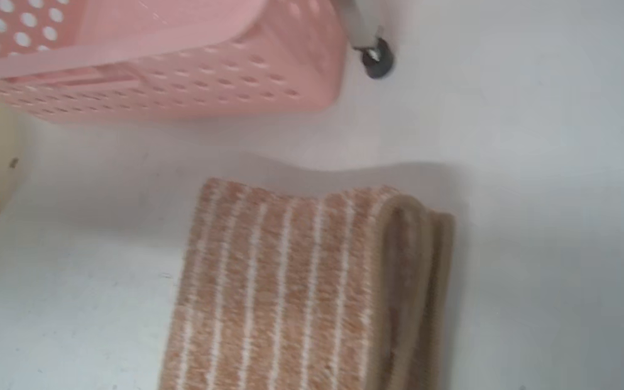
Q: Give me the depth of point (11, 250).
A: Point (11, 250) sits about 28 cm away.
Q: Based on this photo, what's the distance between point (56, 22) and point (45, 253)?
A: It's about 16 cm.
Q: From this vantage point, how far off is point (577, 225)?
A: 16 cm.
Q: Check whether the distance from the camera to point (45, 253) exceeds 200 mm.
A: yes
